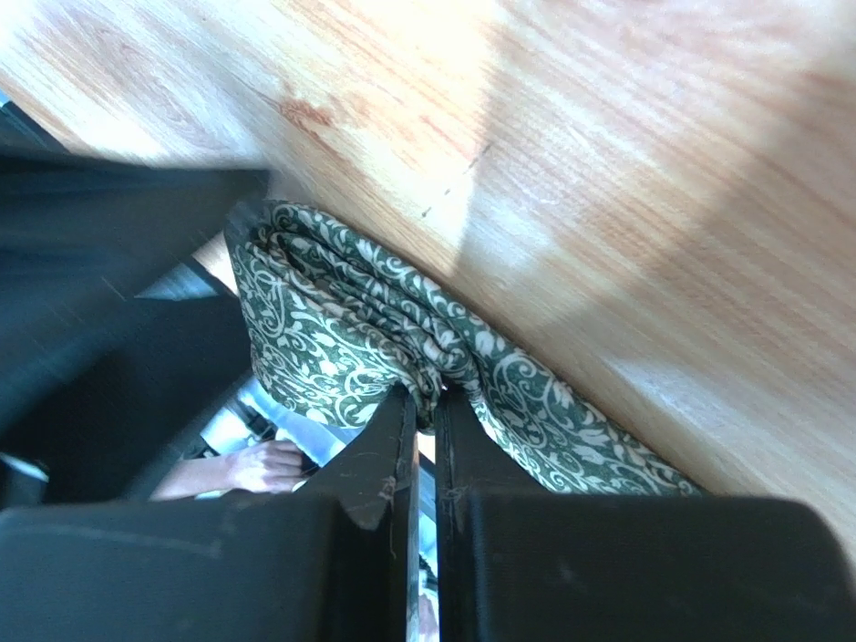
1. side-to-side offset of the green patterned cloth at pixel <358, 329> from fingertips
1.7 cm to the left
